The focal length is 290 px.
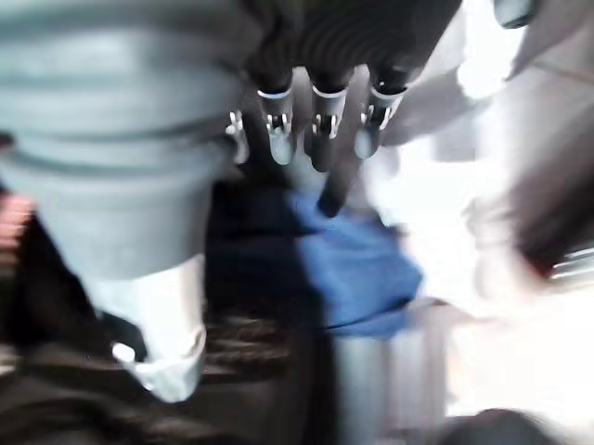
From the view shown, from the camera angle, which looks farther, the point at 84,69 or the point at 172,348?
the point at 172,348

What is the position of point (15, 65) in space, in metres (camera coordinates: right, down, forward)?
(-0.054, -0.035, 0.059)

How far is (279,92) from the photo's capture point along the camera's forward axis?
0.459 feet

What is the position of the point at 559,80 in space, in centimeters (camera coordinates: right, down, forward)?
(21.1, -12.0, 22.0)

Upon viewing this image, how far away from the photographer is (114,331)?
12.5cm

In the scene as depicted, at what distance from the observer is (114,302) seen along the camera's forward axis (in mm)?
116

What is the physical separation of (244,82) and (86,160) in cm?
4.1

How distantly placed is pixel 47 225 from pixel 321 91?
0.123 m

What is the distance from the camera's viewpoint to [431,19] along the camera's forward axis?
0.223 feet

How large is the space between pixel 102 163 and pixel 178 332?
0.086 m

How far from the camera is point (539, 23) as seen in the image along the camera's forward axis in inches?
8.13

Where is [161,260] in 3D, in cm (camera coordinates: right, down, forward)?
(-4.4, 0.8, 10.6)

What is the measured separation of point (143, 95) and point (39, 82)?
24 millimetres

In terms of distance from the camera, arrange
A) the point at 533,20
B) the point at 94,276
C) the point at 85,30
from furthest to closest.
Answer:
1. the point at 533,20
2. the point at 94,276
3. the point at 85,30

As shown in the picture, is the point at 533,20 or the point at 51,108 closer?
the point at 51,108

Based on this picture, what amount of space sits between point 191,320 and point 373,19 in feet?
0.403

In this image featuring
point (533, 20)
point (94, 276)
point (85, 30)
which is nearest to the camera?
point (85, 30)

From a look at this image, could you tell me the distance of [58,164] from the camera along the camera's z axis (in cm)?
6.6

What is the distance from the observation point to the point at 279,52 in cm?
7.3

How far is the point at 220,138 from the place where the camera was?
7.8 cm

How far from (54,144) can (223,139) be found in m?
0.039

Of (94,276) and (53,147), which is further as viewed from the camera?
(94,276)

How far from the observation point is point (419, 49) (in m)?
0.076
